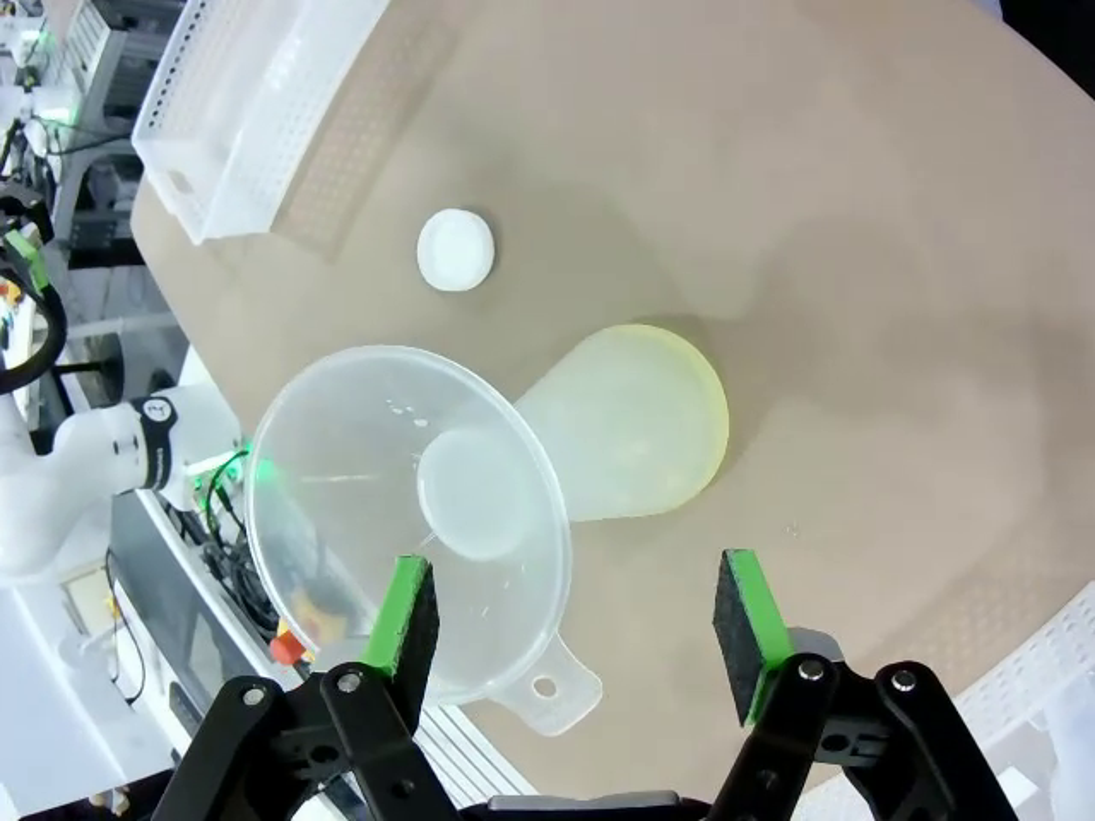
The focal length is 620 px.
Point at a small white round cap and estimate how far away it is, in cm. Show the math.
Pixel: (454, 240)
Edges: (455, 209), (455, 291)
Span in pixels = 291 - 209 = 82 px
Real span ≈ 5.3 cm
Depth = focal length * real span / span in pixels = 620 * 5.3 / 82 = 40.1 cm
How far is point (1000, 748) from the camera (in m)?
0.262
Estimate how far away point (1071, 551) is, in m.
0.237
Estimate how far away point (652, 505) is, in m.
0.304
